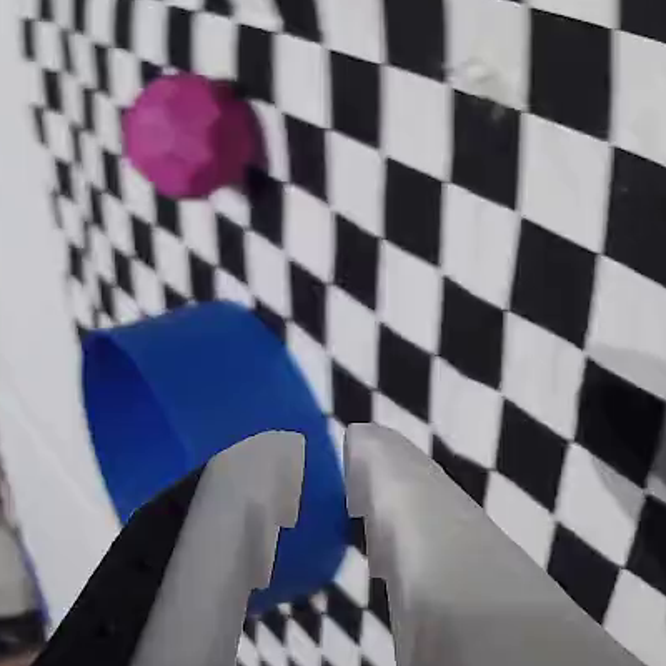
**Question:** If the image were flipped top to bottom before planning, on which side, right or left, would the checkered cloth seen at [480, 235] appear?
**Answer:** Right

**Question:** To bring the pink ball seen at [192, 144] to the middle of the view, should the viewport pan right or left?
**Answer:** Left

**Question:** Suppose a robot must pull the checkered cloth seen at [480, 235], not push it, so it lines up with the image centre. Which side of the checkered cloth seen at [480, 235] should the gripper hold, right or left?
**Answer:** Left

